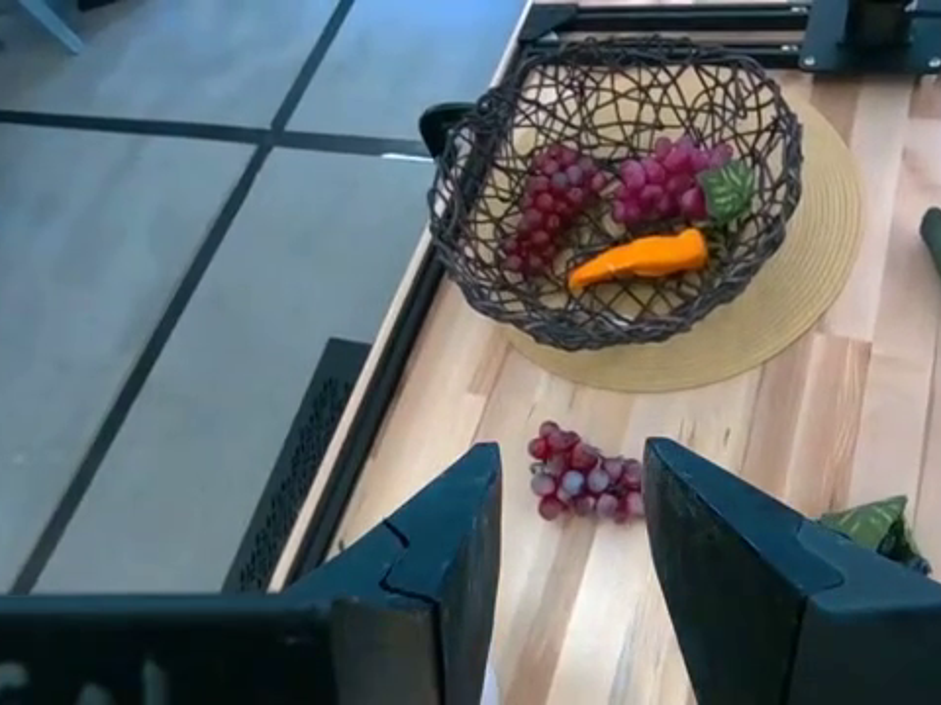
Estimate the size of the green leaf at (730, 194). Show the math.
Actual span ≈ 4.5 cm
Edge pixels: (720, 169), (740, 216)
Span in the image = √((740 − 720)² + (216 − 169)²) = 51 px
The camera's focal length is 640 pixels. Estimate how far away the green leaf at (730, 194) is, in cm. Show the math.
Distance = focal length × actual span / span in the image = 640 × 4.5 / 51 = 56.5 cm
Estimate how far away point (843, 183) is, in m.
0.577
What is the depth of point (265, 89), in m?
2.303
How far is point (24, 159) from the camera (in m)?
2.537
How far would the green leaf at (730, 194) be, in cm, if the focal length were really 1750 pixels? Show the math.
Distance = focal length × actual span / span in the image = 1750 × 4.5 / 51 = 154.4 cm
